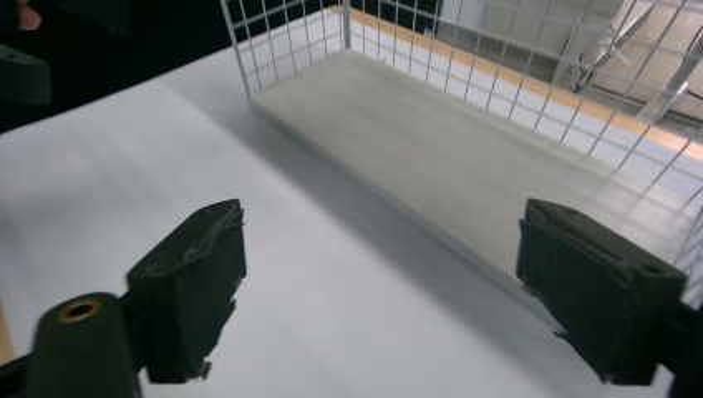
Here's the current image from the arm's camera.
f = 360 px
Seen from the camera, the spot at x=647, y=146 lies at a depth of 332 mm.
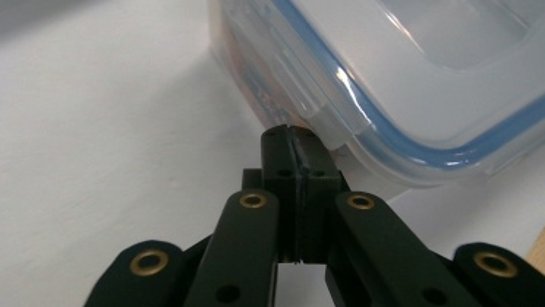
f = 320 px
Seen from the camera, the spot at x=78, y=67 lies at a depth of 142 mm.
